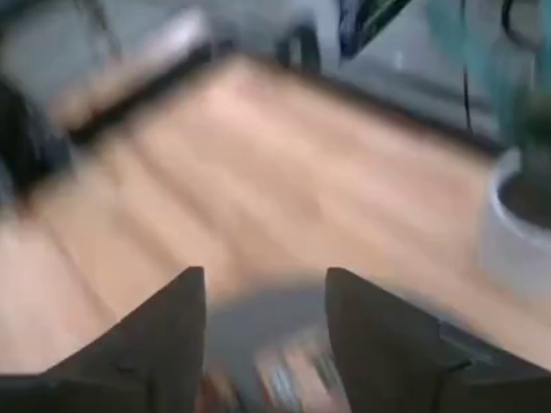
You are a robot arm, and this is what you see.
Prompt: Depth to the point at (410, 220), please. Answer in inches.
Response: 17 in

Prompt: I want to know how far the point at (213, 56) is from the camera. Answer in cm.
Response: 69 cm

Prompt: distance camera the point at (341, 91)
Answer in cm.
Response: 58 cm

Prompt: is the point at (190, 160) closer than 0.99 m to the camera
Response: Yes

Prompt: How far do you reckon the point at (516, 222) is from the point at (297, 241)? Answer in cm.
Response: 19 cm

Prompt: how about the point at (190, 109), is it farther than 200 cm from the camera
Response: No

